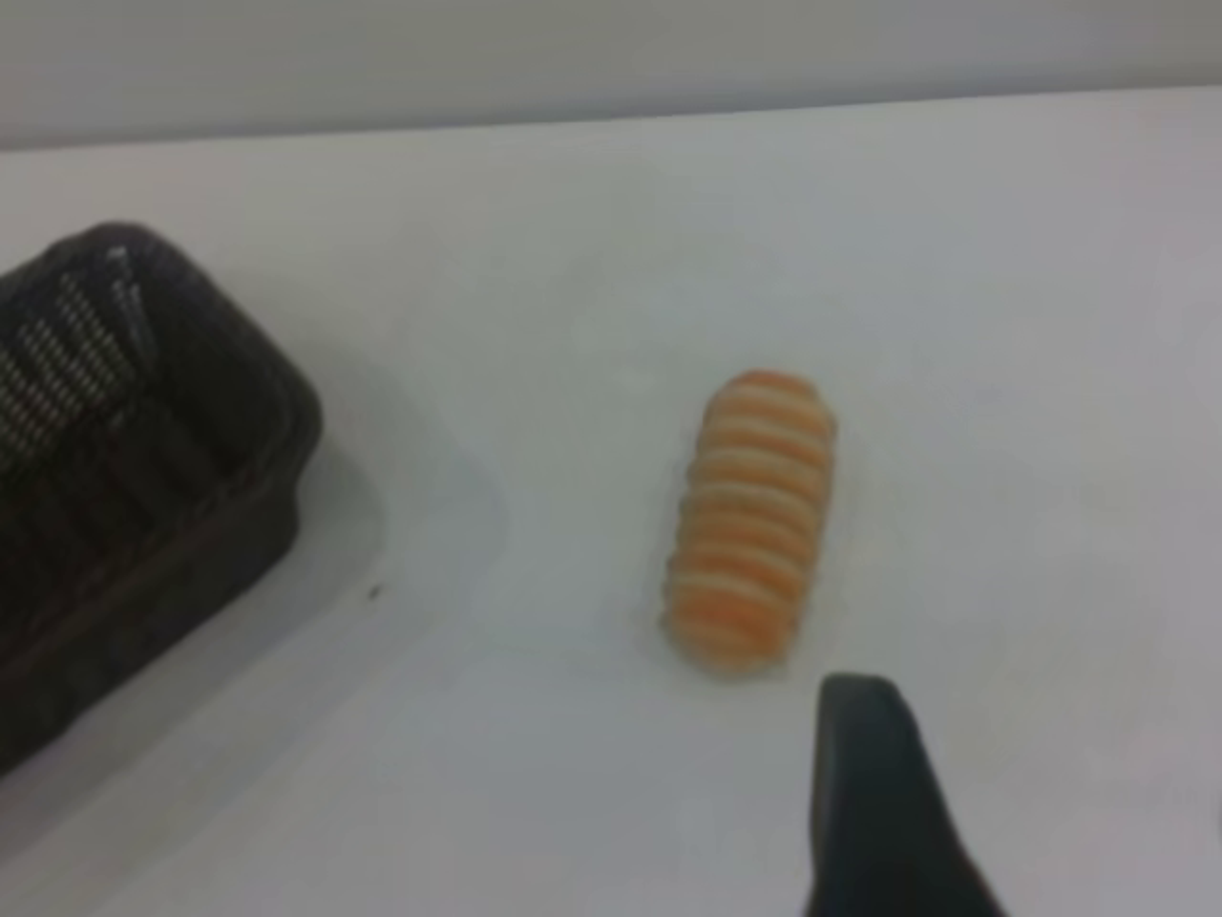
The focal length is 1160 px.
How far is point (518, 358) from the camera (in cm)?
61.1
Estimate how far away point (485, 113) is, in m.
0.737
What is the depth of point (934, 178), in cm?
64.5
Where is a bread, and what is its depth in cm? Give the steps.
Position in the image: (749, 518)
Edge pixels: (681, 509), (821, 537)
Size in the image = sqrt((821 - 681)**2 + (537 - 509)**2) = 143 px
True size ~ 6.0 cm
Depth = focal length * true size / size in the image = 1160 * 6.0 / 143 = 48.7 cm
